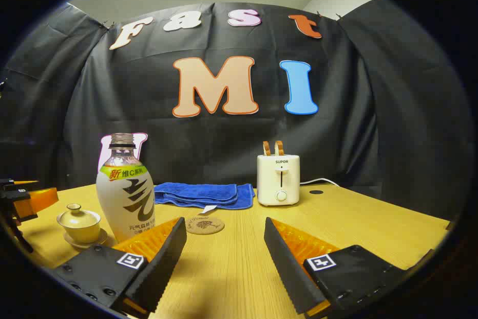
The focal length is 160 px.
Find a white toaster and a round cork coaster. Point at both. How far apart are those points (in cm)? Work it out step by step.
White toaster: pixel (278, 178), depth ≈ 44.4 cm
Round cork coaster: pixel (204, 226), depth ≈ 35.7 cm
Gap in the image plane ≈ 22.9 cm
Depth gap = 44.4 - 35.7 = 8.7 cm
Distance = √(gap in the image plane² + depth gap²) = √(22.9² + 8.7²) = 24.5 cm
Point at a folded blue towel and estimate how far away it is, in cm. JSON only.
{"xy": [203, 193], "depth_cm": 57.5}
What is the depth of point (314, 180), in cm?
69.4
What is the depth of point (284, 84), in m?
0.69
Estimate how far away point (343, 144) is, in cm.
68.4
